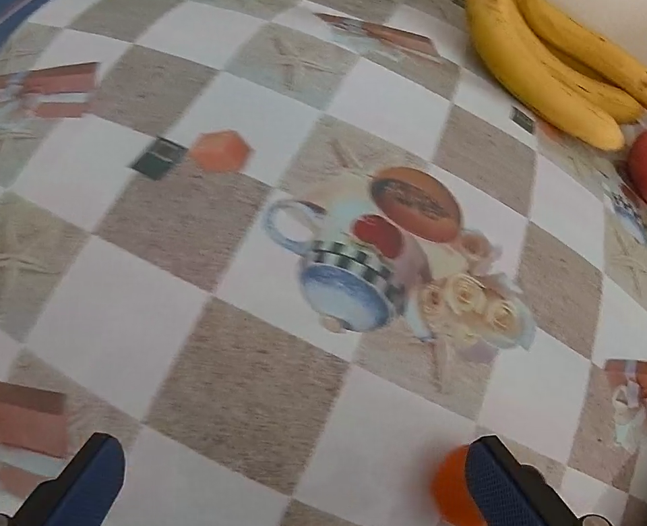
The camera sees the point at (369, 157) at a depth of 21.6 cm.
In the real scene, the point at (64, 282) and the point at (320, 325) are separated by 11.6 cm, point to point.
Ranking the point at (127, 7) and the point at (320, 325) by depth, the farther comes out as the point at (127, 7).
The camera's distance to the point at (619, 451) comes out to 17.8 cm.
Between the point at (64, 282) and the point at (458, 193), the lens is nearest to the point at (64, 282).
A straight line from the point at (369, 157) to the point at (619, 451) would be 22.3 cm long.
